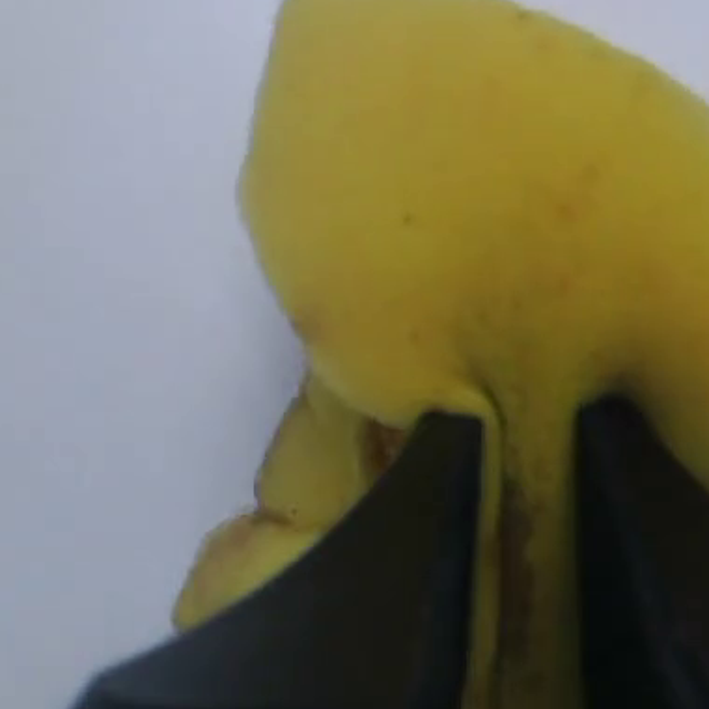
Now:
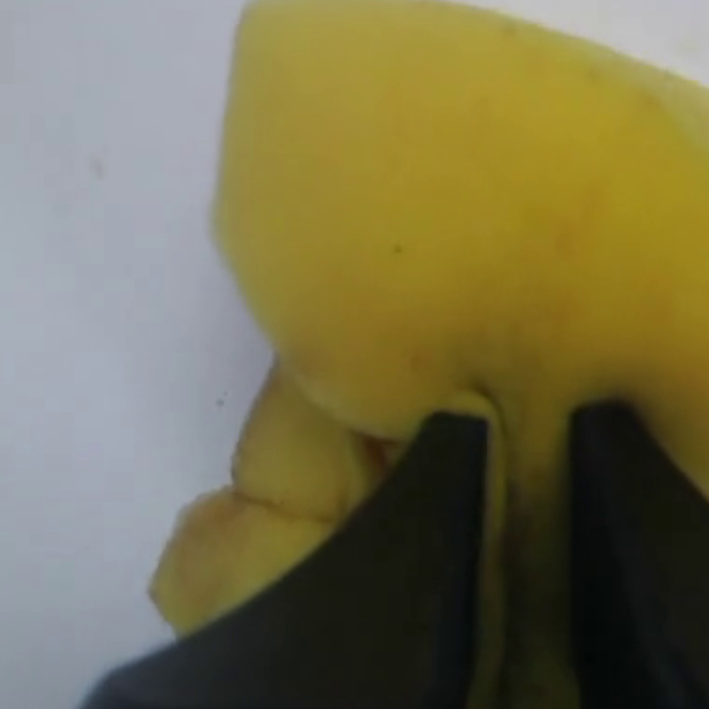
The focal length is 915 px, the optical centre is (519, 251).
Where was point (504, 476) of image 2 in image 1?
moved
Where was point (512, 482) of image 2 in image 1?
moved
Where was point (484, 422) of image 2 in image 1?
on the gripper
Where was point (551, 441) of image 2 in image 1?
moved
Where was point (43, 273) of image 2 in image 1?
out of view
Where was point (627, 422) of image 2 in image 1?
on the gripper
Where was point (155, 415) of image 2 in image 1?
out of view
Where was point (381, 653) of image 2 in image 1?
on the gripper
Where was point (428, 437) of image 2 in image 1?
on the gripper
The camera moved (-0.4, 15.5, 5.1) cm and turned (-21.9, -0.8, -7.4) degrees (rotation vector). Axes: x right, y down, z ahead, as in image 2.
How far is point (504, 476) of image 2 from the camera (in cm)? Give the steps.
Match in image 1: it moved, so can't triangulate
Depth ~ 11.3 cm
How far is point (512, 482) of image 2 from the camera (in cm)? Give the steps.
Match in image 1: it moved, so can't triangulate
Depth ~ 11.3 cm
